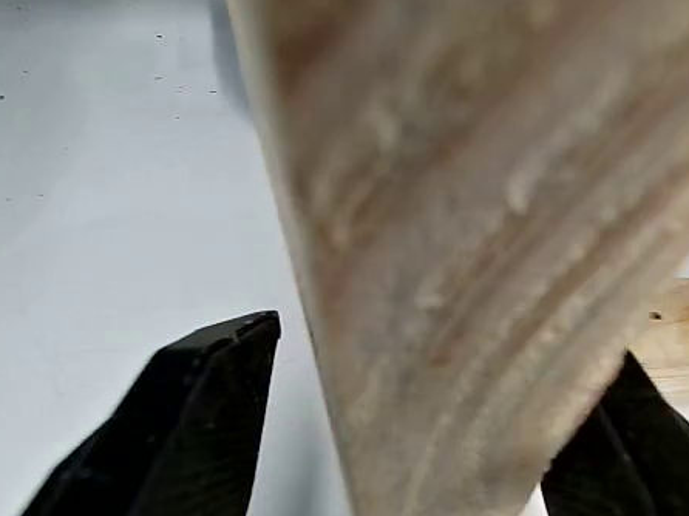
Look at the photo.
- depth to the spot at column 34, row 300: 17.6 centimeters
- estimated depth of the spot at column 492, row 36: 4.0 centimeters
- sensor-to-spot at column 529, row 485 distance: 6.4 centimeters
- farther target (the spot at column 678, row 34, the spot at column 431, row 478): the spot at column 431, row 478
- the spot at column 192, row 357 depth from viewpoint: 6.8 centimeters
- measured distance the spot at column 530, row 462 to the spot at column 192, row 357: 5.0 centimeters
- the spot at column 492, row 36–the spot at column 34, row 300 distance: 18.5 centimeters
